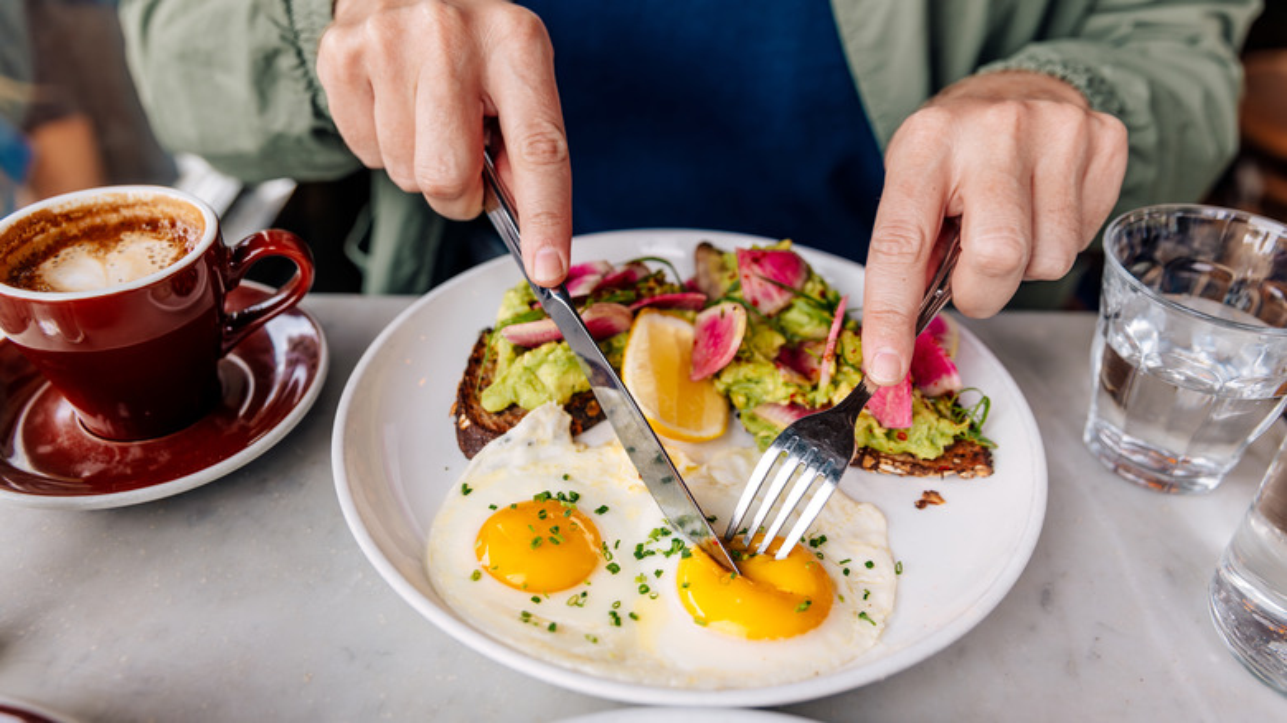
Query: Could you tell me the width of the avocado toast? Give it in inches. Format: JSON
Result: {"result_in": 3.2}
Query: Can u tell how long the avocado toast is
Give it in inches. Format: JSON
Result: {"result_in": 8.3}
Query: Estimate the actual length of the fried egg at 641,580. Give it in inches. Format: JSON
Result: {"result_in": 6.1}
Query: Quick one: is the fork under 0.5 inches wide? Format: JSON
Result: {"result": false}
